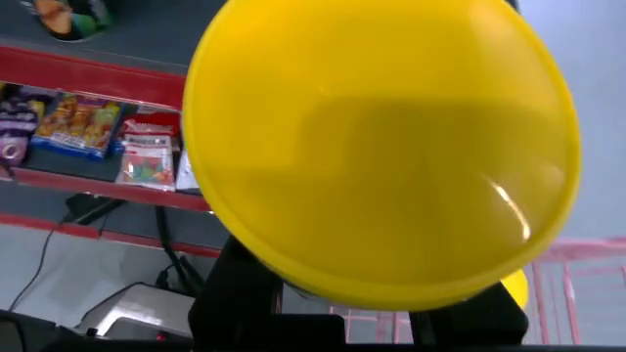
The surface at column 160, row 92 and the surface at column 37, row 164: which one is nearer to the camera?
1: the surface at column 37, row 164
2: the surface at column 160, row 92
2: the surface at column 160, row 92
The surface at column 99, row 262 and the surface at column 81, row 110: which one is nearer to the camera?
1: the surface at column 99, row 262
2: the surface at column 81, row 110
2: the surface at column 81, row 110
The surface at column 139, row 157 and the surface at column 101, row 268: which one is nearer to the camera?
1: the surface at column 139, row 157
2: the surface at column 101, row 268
1: the surface at column 139, row 157
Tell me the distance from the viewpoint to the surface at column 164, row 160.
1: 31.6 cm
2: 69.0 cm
2: 69.0 cm
